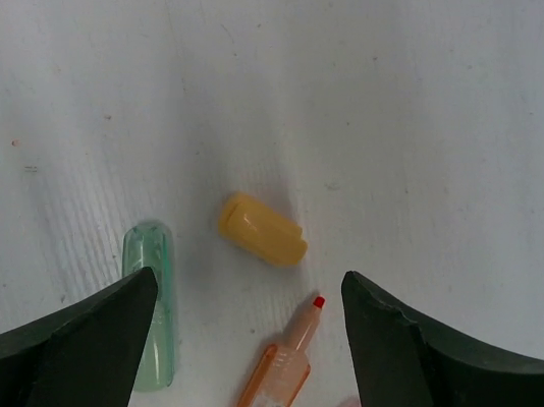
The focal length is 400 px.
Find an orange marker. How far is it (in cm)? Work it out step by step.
Pixel: (279, 375)
Edges: (252, 376), (294, 399)
Apparent size = √((294 − 252)² + (399 − 376)²) = 48 px
True size ≈ 2.6 cm
Distance = focal length × true size / apparent size = 400 × 2.6 / 48 = 21.7 cm
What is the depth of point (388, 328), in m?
0.096
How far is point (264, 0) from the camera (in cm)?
19.4
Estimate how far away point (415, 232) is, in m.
0.221
